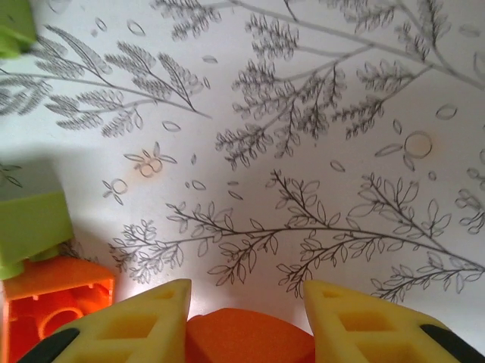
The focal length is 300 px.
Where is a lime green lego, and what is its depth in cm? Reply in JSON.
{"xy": [35, 224], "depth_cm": 9.9}
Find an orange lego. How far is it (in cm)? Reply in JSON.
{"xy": [61, 289], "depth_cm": 9.4}
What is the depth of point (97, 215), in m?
0.114
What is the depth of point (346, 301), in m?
0.074
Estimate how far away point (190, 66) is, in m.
0.105
